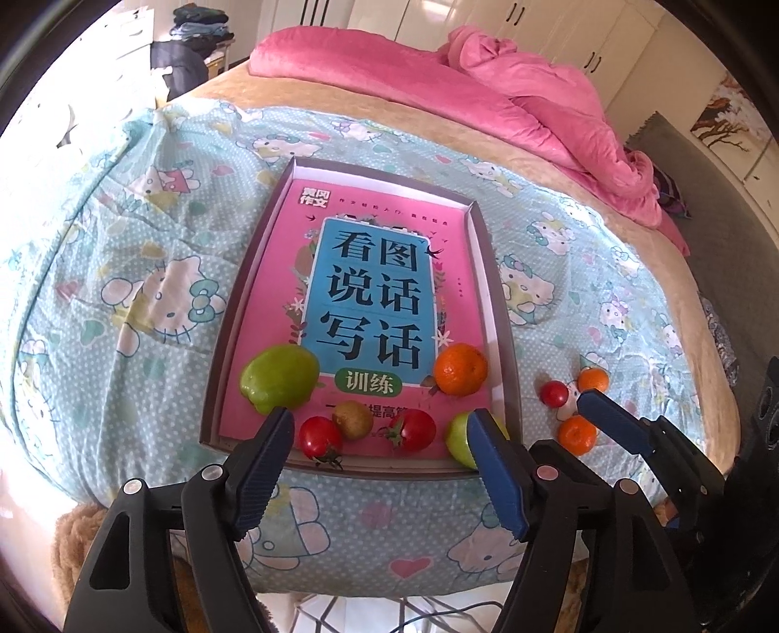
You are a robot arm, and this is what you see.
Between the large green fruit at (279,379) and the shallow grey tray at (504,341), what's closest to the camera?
the large green fruit
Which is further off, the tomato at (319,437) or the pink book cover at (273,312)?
the pink book cover
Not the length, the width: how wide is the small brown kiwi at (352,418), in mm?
24 mm
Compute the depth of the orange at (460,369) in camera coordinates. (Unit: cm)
21.3 cm
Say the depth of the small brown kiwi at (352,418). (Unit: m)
0.186 m
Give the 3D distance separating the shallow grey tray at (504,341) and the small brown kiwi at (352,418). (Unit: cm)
15.0 cm
